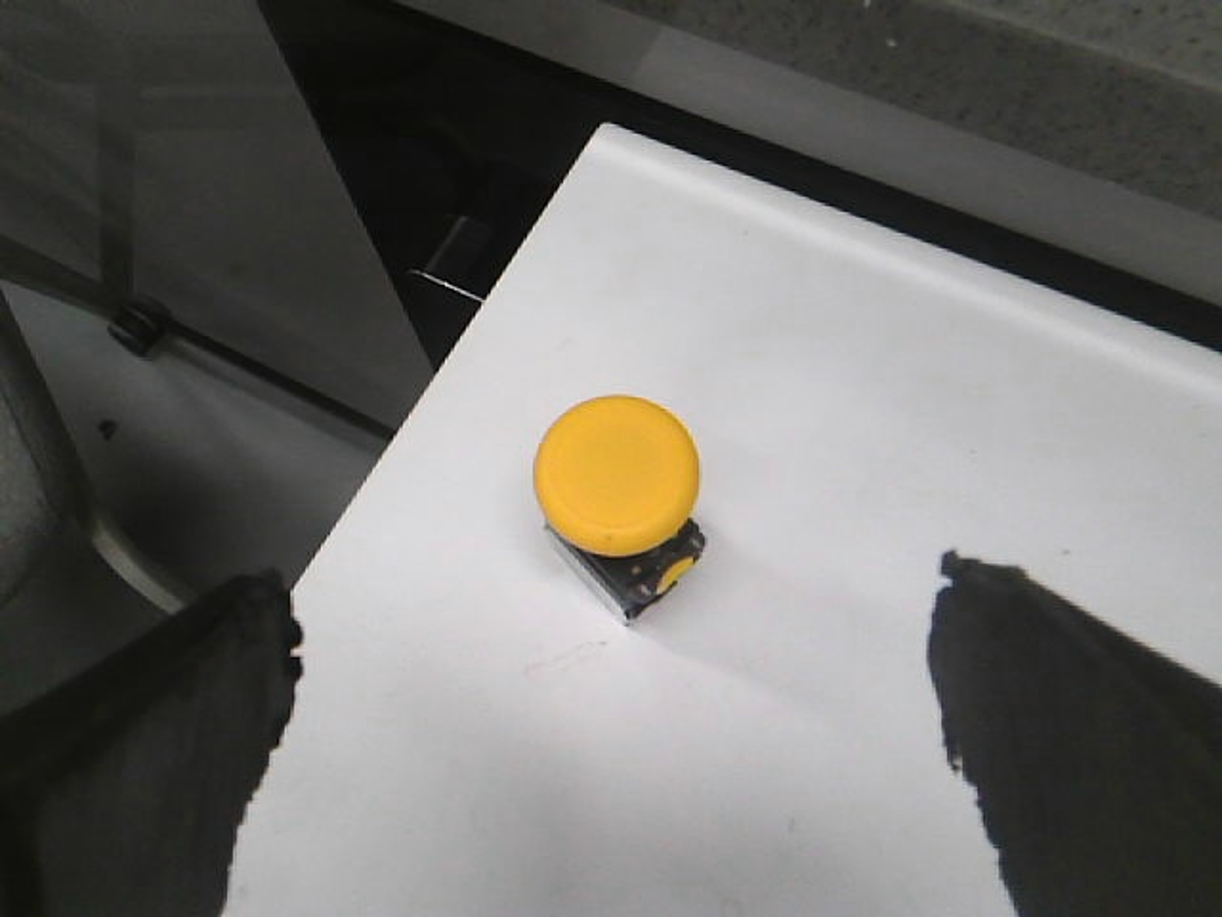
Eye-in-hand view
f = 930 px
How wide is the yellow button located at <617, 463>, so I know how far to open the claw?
3.7 cm
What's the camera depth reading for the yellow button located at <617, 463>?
21.1 cm
